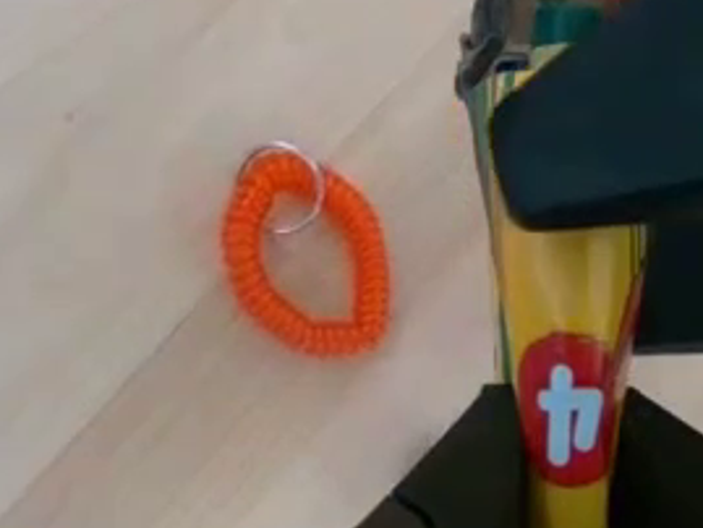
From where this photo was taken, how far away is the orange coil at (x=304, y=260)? about 0.237 m
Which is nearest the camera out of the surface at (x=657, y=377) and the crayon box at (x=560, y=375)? the crayon box at (x=560, y=375)
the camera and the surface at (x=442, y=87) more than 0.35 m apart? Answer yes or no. no
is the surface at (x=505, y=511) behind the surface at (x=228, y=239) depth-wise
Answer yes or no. no
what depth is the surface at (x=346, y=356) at about 0.239 m
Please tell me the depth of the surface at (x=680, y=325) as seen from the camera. about 0.115 m
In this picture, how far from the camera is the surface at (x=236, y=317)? about 0.233 m
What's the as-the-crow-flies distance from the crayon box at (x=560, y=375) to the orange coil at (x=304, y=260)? about 0.160 m
